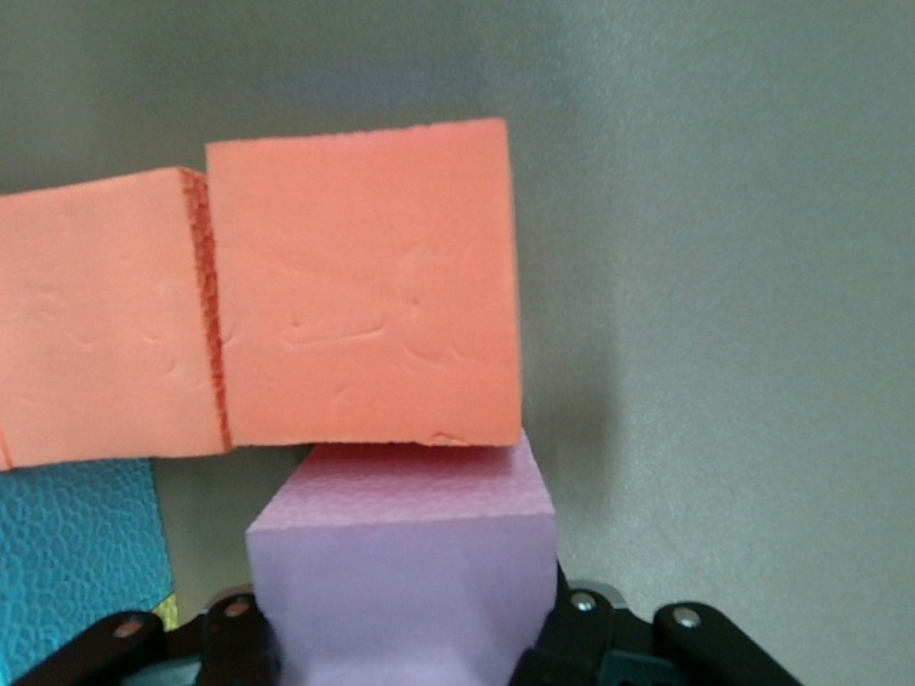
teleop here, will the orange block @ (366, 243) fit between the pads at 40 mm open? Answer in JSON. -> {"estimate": false}
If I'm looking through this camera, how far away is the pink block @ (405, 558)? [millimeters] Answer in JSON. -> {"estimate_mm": 104}
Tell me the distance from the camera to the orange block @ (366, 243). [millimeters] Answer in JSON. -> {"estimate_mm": 104}
